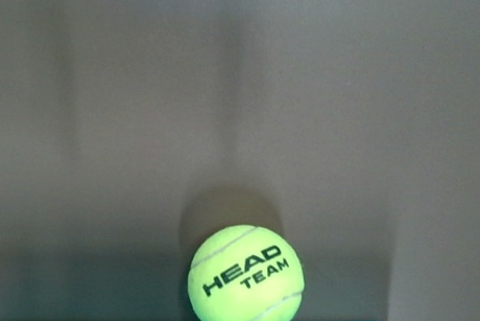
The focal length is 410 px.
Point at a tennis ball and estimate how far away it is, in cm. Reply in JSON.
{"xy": [246, 275], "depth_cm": 20.7}
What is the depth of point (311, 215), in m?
0.263
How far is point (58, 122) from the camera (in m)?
0.243
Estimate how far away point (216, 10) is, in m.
0.231
